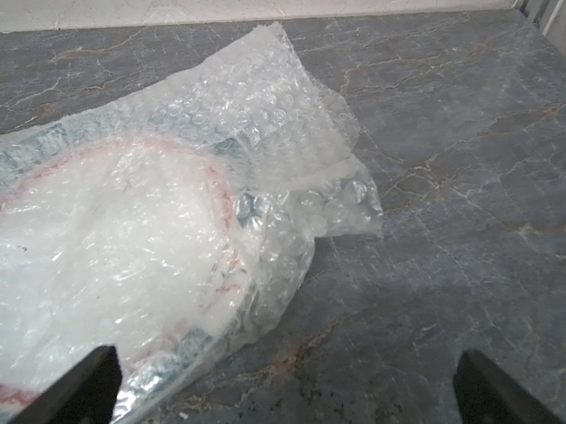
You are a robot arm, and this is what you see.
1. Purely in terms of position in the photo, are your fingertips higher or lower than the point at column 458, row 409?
higher
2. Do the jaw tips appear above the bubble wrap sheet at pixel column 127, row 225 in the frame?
no
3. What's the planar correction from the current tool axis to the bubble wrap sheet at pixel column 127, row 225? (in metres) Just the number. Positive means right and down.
-0.094, 0.023
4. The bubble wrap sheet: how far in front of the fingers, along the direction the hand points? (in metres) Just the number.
0.093
